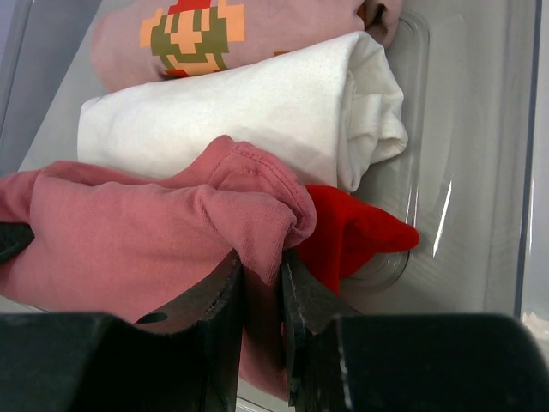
**Question:** please estimate depth for point 398,306
Don't use digits.
**Answer:** Nineteen centimetres

**Question:** Which is the far one, point 468,300 or point 516,302?
**Answer:** Point 468,300

**Question:** Where along the depth axis is point 137,17, counting from the camera? Don't use digits.
**Answer:** Twenty-six centimetres

**Question:** Please tell me the depth of point 263,342 as seen from the camera. Don't use digits.
**Answer:** Thirteen centimetres

